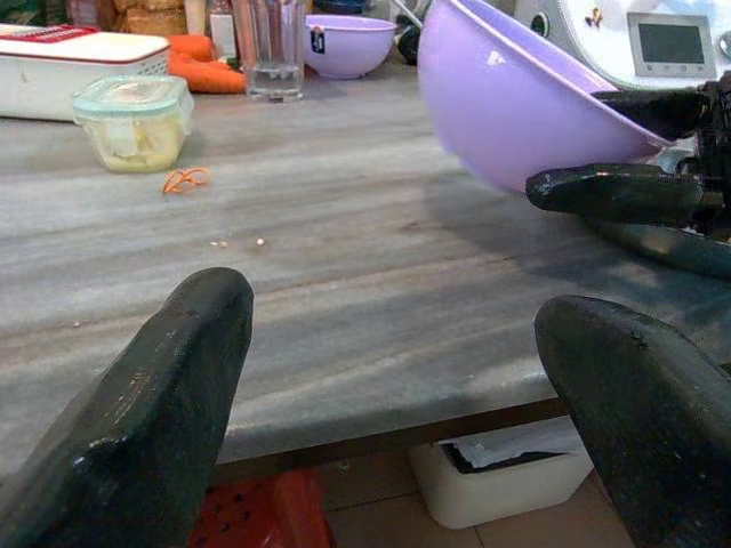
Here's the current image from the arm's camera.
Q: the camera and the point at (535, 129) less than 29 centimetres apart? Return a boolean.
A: true
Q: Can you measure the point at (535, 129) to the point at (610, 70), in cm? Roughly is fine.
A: Somewhere around 46 centimetres.
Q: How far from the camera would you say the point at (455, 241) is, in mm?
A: The point at (455, 241) sits about 262 millimetres away.
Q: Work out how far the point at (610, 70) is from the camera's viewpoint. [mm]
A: 563 millimetres from the camera.
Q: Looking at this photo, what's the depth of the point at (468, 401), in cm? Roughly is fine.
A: Around 17 centimetres.
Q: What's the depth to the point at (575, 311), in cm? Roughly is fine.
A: Roughly 9 centimetres from the viewpoint.
